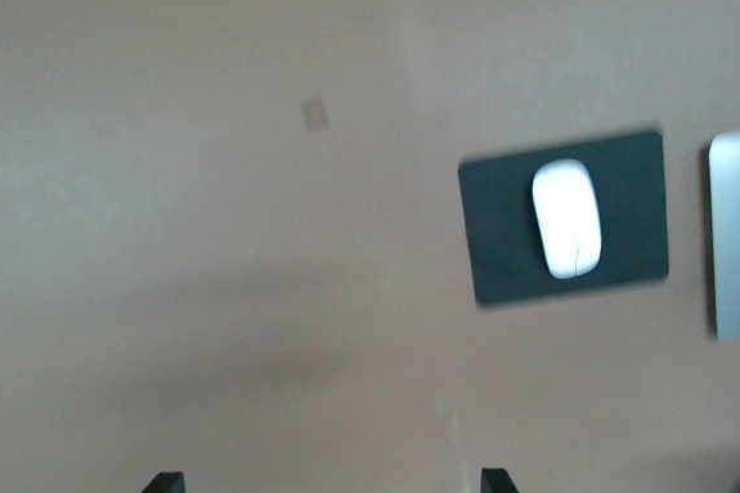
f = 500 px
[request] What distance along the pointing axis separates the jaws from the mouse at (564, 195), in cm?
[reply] Around 34.8 centimeters
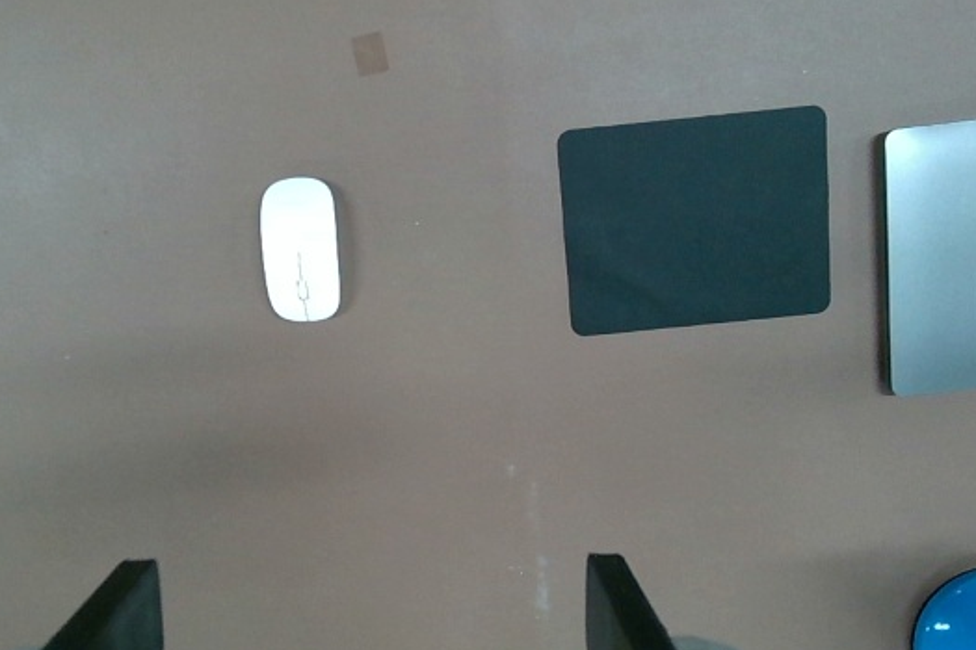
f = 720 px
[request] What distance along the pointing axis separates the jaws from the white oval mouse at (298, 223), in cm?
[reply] Around 39.9 centimeters
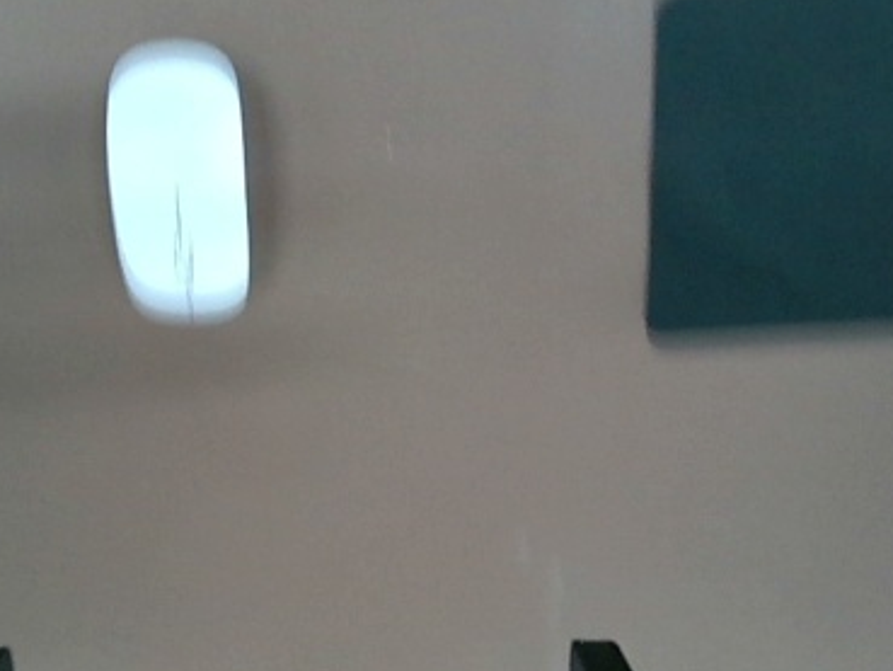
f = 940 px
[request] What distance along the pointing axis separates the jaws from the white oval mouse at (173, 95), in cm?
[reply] Around 23.8 centimeters
